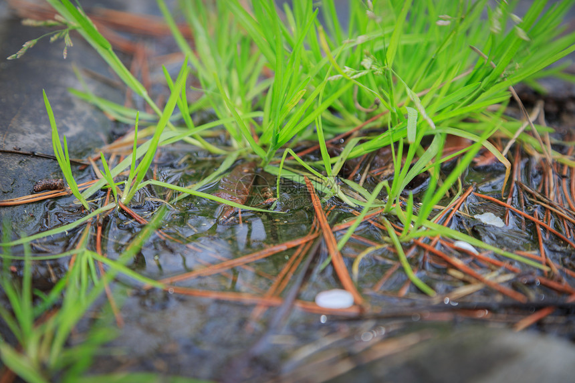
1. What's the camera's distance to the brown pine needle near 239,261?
Roughly 0.163 meters
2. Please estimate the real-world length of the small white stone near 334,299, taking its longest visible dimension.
Roughly 0.013 meters
